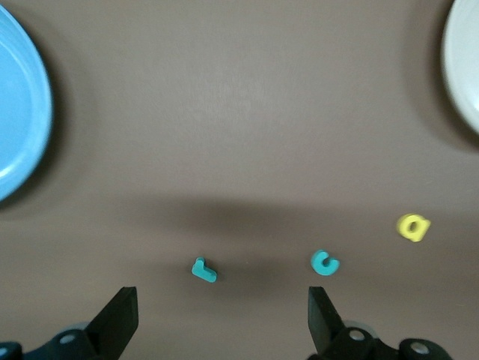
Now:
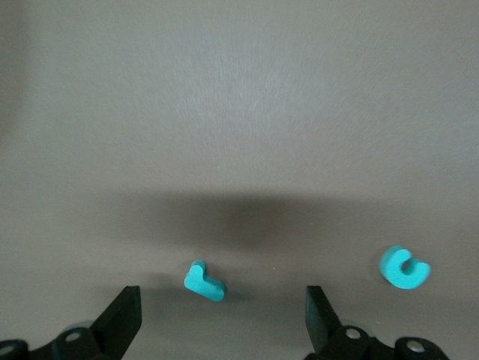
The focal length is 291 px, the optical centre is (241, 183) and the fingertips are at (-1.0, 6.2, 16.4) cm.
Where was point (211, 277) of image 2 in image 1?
[208, 268]
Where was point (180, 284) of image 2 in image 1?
[186, 266]
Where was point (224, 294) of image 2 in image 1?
[216, 278]
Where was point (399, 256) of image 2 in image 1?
[321, 255]
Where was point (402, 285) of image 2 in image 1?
[322, 273]
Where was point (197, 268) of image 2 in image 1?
[200, 262]
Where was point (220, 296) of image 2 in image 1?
[213, 279]
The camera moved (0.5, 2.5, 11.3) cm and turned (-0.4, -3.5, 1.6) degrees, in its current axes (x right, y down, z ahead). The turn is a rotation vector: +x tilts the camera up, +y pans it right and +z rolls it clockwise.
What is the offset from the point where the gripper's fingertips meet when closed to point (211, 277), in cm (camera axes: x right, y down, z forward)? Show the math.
Same point in image 1: (208, 268)
Lens distortion: small
With the camera's turn undone = (208, 268) rotated by (0.4, 3.5, -1.6) degrees = (228, 266)
Parallax in x = 228 - 211 = 17 px
Pixels from centre = 228 - 241 = -13 px
Depth = (focal length * move right - pixels from centre * move ahead) / parallax = (291 * 0.5 - (-13) * 11.3) / 17 = (145.5 - (-146.9)) / 17 = 292.4 / 17 = 17.2 cm
Right of the camera = (x - centre x) * depth / focal length = (211 - 241) * 17.2 / 291 = -1.8 cm
Down from the camera = (y - centre y) * depth / focal length = (277 - 183) * 17.2 / 291 = 5.6 cm
Offset = (right, down, depth) - fingertips = (-1.8, 5.6, 17.2) - (-1.0, 6.2, 16.4) = (-0.8, -0.6, 0.8) cm
If I closed now, would that point be between the fingertips? maybe
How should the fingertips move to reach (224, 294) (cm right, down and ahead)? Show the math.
Same point in image 1: (216, 278)
Lens distortion: small, but the shift is too small to rely on once the turn is undone
Depth by eye ≈ 17.9 cm
Right of the camera = (x - centre x) * depth / focal length = (224 - 241) * 17.9 / 291 = -1.0 cm
Down from the camera = (y - centre y) * depth / focal length = (294 - 183) * 17.9 / 291 = 6.8 cm
Offset = (right, down, depth) - fingertips = (-1.0, 6.8, 17.9) - (-1.0, 6.2, 16.4) = (0.0, 0.6, 1.5) cm
If I closed now, would that point be between the fingertips? maybe
